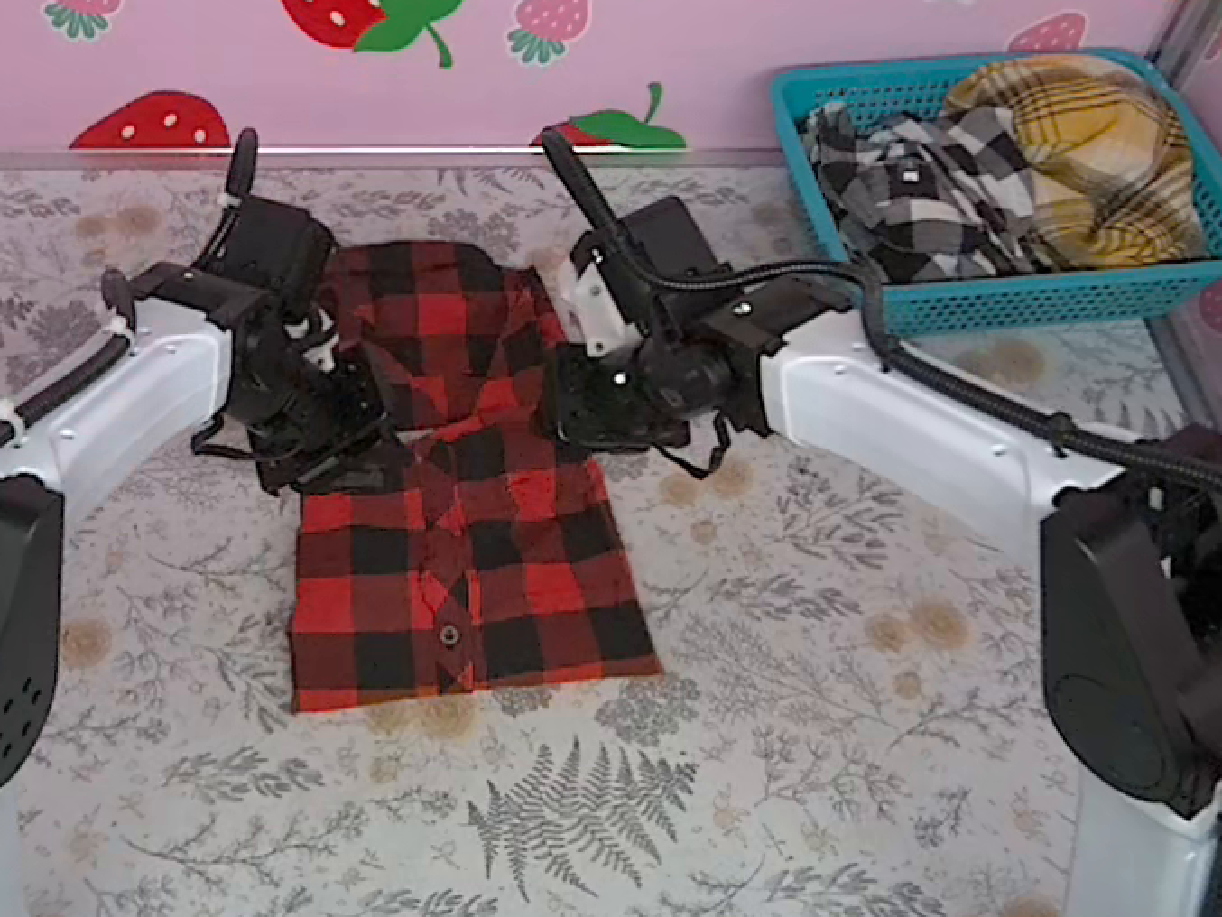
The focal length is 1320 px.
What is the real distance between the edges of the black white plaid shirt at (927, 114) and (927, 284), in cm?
17.9
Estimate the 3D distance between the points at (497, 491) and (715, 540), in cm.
17.7
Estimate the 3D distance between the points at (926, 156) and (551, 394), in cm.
48.4
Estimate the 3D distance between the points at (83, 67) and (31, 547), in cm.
75.7
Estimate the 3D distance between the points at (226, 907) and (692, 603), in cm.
37.9
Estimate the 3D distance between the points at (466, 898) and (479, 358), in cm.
40.4
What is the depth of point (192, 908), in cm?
82.5
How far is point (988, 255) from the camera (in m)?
1.057
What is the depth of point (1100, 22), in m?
1.162
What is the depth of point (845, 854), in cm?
84.3
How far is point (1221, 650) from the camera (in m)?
0.524
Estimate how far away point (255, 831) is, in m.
0.855
